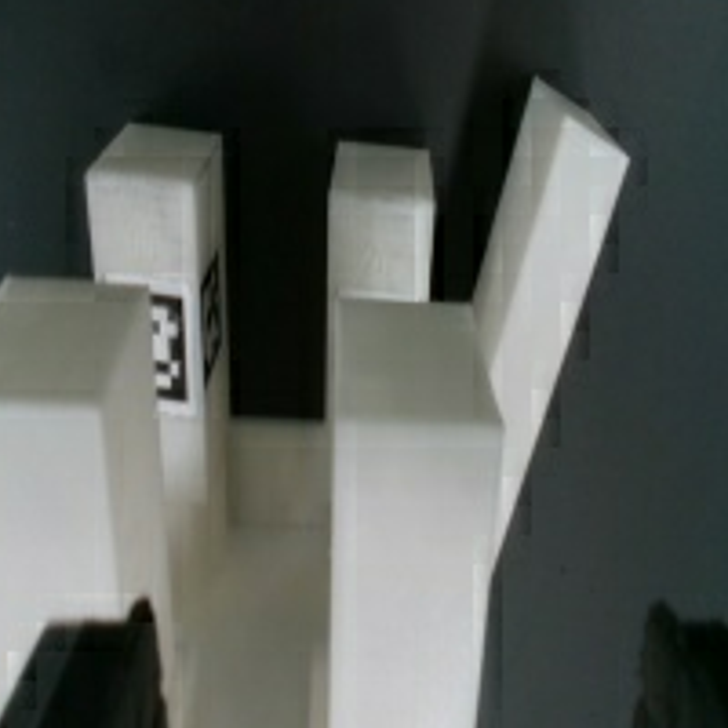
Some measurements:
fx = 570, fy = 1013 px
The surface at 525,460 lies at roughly seven inches from the camera.
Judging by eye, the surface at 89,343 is four inches from the camera.
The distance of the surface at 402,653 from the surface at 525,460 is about three inches.
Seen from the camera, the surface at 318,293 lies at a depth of eight inches.
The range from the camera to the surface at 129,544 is four inches.
